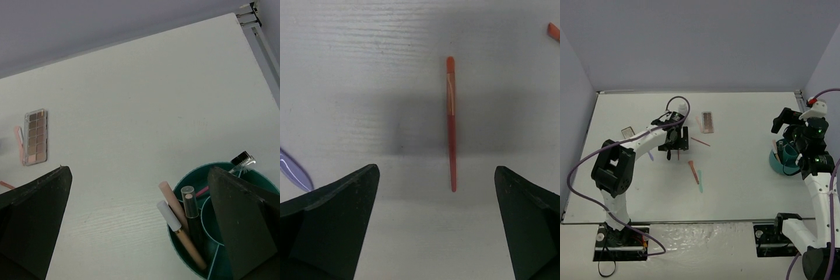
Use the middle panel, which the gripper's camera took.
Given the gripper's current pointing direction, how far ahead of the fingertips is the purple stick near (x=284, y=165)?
1.6 cm
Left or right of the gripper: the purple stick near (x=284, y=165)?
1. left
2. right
1
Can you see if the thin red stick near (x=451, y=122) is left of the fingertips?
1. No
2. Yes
1
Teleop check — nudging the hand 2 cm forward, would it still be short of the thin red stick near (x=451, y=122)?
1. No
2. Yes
2
